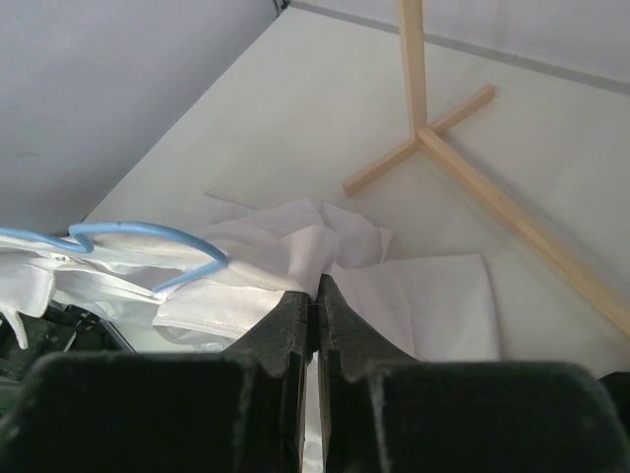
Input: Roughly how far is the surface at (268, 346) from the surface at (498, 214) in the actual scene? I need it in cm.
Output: 48.1 centimetres.
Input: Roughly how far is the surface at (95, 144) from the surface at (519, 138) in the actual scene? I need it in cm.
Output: 75.0 centimetres.
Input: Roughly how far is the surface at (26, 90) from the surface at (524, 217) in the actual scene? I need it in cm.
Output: 77.3 centimetres.
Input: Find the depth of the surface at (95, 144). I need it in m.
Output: 0.743 metres.
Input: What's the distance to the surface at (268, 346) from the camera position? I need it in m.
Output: 0.081 metres.
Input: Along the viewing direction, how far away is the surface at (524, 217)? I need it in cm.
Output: 46.2 centimetres.
